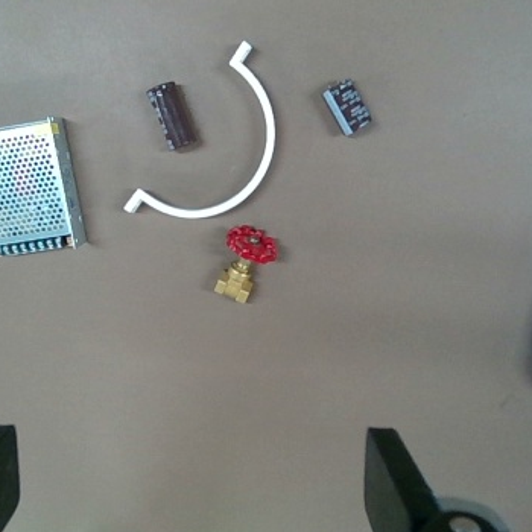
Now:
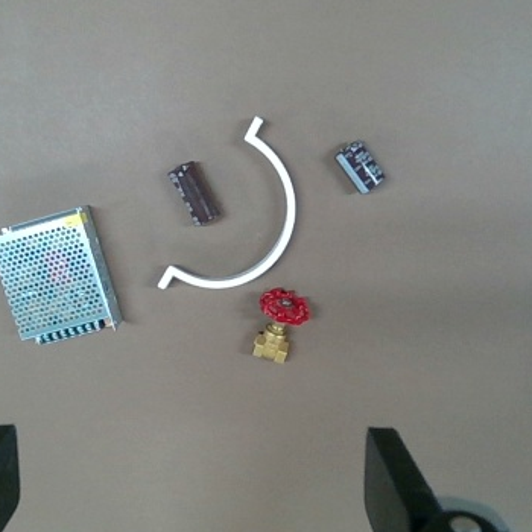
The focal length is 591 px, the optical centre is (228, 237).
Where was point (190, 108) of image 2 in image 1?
[177, 26]
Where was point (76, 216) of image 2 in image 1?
[47, 126]
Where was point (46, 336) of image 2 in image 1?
[5, 247]
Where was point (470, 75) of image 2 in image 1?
[475, 22]
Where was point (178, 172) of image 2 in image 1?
[157, 91]
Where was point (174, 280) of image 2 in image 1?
[142, 204]
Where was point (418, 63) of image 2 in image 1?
[422, 3]
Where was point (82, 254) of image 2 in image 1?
[49, 166]
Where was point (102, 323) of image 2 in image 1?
[64, 240]
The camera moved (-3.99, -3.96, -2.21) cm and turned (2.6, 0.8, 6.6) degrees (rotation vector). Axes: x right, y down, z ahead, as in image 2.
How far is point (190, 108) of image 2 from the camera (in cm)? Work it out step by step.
Same point in image 1: (177, 26)
Lens distortion: small
Corrected for the turn = (177, 26) rotated by (-2.6, -0.8, -6.6) degrees = (147, 63)
Disparity in y = 63 - 108 = -45 px
Pixels from centre = 63 - 237 = -174 px
Depth = (focal length × move down - pixels from centre × move ahead) / disparity = (591 × (-3.96) - (-174) × (-2.21)) / (-45) = (-2340.36 - 384.54) / (-45) = -2724.9 / (-45) = 60.6 cm
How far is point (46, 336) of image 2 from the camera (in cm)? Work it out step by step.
Same point in image 1: (5, 247)
Lens distortion: small
Corrected for the turn = (5, 247) rotated by (-2.6, -0.8, -6.6) degrees = (-1, 300)
Disparity in x = -1 - 46 = -47 px
Pixels from centre = -1 - 228 = -229 px
Depth = (focal length × move right - pixels from centre × move ahead) / disparity = (591 × (-3.99) - (-229) × (-2.21)) / (-47) = (-2358.09 - 506.09) / (-47) = -2864.18 / (-47) = 60.9 cm
